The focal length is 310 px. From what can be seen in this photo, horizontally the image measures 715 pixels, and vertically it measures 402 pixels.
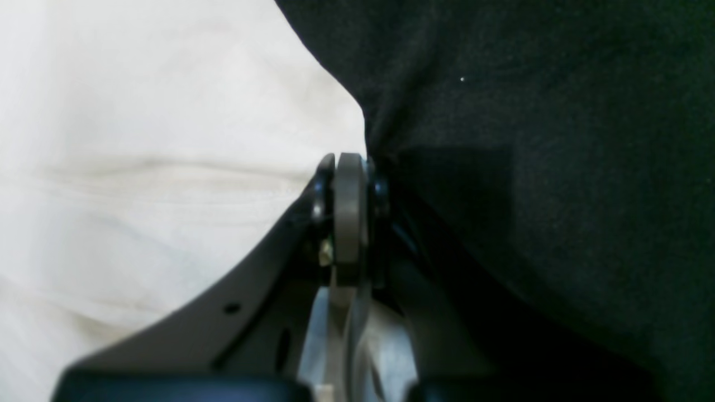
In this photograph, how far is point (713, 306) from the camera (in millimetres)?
115

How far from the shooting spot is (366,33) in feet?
0.37

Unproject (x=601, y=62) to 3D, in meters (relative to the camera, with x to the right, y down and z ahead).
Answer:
(0.082, -0.047, 0.103)

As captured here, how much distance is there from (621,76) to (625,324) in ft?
0.31

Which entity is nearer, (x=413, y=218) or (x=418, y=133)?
(x=413, y=218)

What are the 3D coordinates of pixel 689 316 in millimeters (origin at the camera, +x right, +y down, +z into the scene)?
(130, 45, 117)

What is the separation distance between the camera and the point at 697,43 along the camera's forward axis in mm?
97

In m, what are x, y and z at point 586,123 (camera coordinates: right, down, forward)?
(0.081, -0.028, 0.108)

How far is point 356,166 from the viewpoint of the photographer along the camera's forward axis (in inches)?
3.74

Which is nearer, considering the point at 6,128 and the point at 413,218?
the point at 413,218

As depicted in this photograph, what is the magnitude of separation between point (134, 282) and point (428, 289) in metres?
0.15

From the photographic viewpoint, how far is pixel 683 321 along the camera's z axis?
11.8 centimetres

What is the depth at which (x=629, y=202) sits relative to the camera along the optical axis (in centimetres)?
11.1

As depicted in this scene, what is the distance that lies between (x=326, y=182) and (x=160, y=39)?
10.1 centimetres

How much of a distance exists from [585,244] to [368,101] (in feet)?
0.33

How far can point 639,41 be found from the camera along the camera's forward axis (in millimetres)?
99

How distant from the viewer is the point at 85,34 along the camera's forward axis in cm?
13.0

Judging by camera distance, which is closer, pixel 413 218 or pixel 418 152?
pixel 413 218

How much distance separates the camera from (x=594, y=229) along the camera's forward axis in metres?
0.12

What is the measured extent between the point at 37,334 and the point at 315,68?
206mm

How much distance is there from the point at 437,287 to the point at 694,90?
116 millimetres
